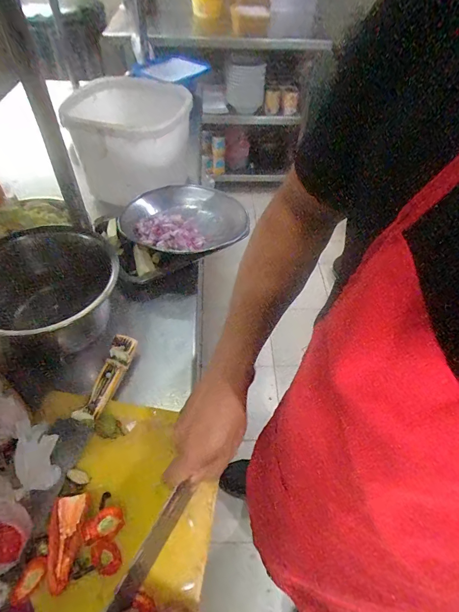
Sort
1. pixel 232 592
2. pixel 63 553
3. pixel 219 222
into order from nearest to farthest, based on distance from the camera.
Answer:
pixel 63 553 → pixel 219 222 → pixel 232 592

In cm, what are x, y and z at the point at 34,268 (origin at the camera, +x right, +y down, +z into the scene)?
(-26.6, -5.1, 48.8)

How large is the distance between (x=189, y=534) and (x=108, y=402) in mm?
173

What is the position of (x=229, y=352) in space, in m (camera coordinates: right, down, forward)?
(0.000, 0.051, 0.394)

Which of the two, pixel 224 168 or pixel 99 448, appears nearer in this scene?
pixel 99 448

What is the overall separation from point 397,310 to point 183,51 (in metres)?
1.36

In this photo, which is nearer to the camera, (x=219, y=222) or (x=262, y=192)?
(x=219, y=222)

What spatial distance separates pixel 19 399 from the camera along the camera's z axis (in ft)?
1.38

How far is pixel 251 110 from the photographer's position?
1.70 metres

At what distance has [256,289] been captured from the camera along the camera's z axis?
412 millimetres

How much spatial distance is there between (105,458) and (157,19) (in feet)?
5.23

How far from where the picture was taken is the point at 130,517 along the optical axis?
37.7cm

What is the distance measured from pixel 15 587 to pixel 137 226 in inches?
19.07

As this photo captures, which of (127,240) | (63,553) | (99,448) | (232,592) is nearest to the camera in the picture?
(63,553)

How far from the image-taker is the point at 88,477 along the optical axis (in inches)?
15.38

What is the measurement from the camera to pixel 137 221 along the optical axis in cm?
61.8

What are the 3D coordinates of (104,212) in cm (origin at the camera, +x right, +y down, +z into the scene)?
(-25.9, -19.4, 73.7)

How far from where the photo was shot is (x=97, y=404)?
0.43 meters

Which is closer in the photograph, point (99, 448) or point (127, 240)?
point (99, 448)

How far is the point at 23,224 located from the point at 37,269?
12.4 cm

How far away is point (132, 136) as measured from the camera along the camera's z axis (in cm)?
60.1

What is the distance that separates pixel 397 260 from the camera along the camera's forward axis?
0.668ft
